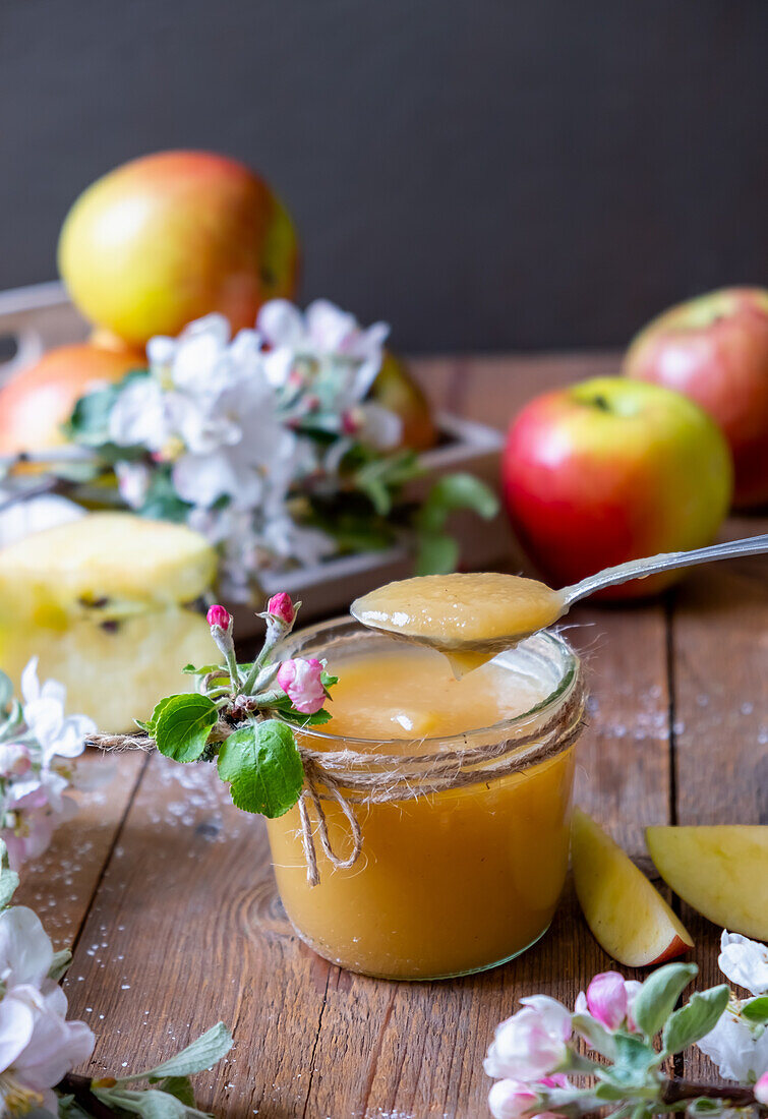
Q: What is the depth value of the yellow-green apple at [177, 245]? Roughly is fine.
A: 71 cm
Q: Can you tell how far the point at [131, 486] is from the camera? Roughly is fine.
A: 63 cm
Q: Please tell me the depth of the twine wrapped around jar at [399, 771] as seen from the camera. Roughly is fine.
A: 45 cm
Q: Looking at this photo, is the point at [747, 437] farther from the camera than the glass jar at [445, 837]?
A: Yes
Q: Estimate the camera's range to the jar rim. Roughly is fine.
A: 45 cm
